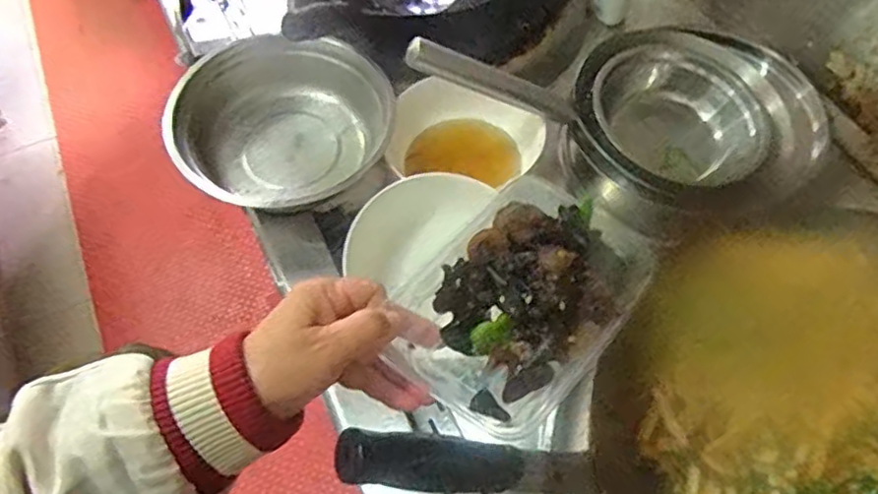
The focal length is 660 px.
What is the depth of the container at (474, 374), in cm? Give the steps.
Edges: (602, 211), (437, 400)
Physical size ≈ 15.5 cm
Size in the image = √((602 − 437)² + (400 − 211)²) = 251 px
Depth = focal length × physical size ÷ size in the image = 660 × 15.5 ÷ 251 = 40.8 cm
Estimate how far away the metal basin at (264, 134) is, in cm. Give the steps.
Edges: (161, 123), (393, 123)
Physical size ≈ 27.9 cm
Size in the image = 393 − 161 = 232 px
Depth = focal length × physical size ÷ size in the image = 660 × 27.9 ÷ 232 = 79.4 cm
